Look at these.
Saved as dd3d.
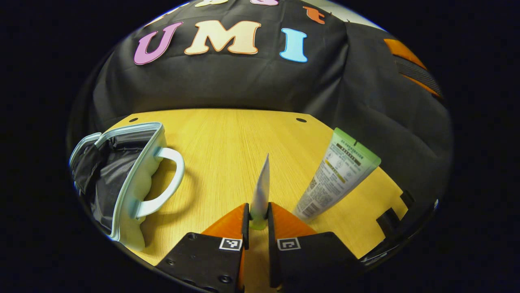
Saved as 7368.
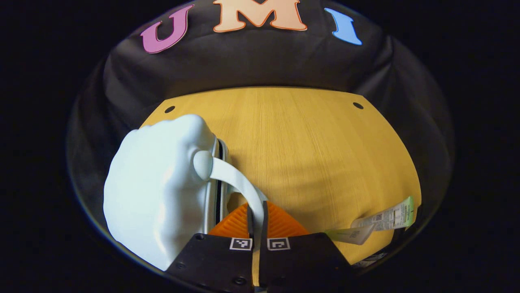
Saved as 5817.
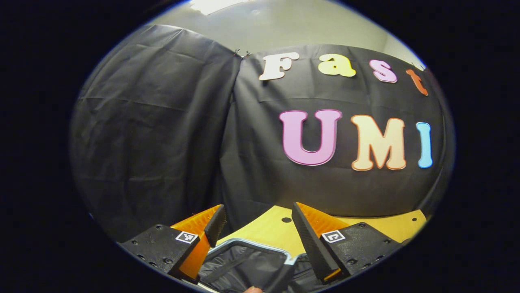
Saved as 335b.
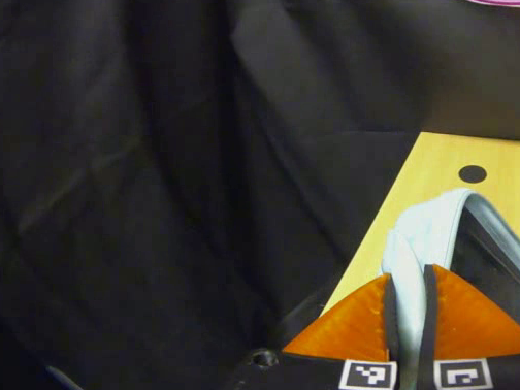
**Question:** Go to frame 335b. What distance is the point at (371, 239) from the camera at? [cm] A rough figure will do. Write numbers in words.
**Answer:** fifty-one centimetres

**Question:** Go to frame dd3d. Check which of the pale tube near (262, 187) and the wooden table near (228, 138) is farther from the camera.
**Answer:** the wooden table

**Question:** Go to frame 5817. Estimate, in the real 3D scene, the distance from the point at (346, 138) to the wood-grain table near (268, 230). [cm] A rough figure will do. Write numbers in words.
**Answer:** sixty-one centimetres

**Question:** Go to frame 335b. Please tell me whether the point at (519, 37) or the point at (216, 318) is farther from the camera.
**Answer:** the point at (216, 318)

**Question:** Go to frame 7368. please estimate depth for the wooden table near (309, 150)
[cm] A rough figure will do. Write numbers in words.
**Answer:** thirty centimetres

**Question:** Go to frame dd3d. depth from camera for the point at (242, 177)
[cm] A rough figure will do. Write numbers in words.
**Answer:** twenty-four centimetres

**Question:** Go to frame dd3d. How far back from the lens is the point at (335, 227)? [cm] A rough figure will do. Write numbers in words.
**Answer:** fifteen centimetres

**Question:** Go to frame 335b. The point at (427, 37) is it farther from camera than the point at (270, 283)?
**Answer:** no

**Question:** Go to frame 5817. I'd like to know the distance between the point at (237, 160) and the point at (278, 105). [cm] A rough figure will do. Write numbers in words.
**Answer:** forty-eight centimetres

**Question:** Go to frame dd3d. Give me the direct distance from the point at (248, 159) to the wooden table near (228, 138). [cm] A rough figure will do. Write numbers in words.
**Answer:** eleven centimetres

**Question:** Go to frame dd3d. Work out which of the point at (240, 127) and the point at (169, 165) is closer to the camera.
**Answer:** the point at (169, 165)

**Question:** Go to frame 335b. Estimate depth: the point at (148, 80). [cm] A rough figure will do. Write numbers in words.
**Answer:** fifty-three centimetres

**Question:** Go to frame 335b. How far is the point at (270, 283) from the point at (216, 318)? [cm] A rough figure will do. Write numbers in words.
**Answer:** twenty-five centimetres

